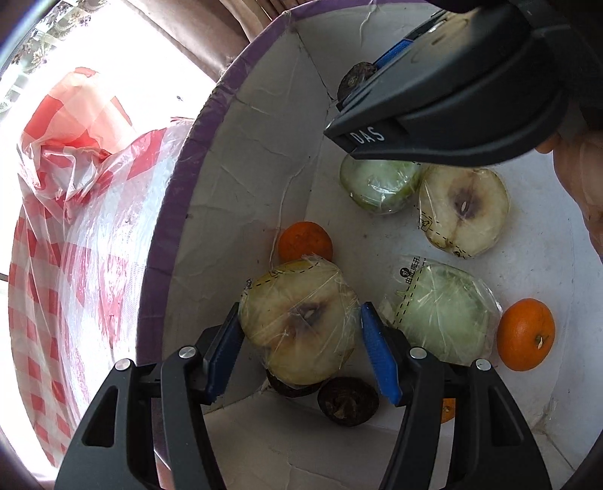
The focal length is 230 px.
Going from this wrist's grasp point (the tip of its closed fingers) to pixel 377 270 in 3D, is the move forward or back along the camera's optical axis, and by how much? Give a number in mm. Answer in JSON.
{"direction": "forward", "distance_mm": 23}

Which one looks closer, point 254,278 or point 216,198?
point 216,198

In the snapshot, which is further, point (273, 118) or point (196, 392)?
point (273, 118)

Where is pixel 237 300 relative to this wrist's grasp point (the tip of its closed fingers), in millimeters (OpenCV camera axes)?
(-38, -5, 0)

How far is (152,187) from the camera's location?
0.338 feet

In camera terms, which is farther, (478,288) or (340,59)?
(340,59)

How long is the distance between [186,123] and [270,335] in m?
0.126

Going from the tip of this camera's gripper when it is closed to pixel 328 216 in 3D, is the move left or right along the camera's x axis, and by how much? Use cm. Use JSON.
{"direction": "right", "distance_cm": 2.1}

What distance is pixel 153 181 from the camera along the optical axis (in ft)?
0.341

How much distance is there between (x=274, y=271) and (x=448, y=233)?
3.93 inches

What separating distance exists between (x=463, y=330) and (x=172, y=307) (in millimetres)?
140

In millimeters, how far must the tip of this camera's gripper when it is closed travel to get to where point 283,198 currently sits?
81

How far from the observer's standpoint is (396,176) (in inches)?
4.91

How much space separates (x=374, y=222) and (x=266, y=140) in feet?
0.312

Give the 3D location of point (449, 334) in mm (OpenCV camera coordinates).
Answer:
(72, 41, 92)

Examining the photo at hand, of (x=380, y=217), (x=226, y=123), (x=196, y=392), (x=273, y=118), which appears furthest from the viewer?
(x=380, y=217)

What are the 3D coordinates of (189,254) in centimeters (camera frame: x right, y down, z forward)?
(-5.3, 0.2, 10.0)

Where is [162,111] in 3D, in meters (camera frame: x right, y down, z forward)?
(-0.541, -0.535, 0.657)

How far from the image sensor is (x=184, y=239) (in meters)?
0.097

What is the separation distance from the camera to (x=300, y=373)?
9.6 centimetres

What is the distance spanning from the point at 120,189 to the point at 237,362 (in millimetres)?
154

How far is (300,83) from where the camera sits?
156 millimetres

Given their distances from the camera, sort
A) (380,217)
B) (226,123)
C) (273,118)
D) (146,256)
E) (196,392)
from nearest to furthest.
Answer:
1. (196,392)
2. (146,256)
3. (226,123)
4. (273,118)
5. (380,217)

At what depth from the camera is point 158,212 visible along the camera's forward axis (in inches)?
3.46

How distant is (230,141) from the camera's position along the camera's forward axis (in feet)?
0.380

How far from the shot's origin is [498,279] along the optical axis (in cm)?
11.5

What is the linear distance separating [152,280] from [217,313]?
4.3cm
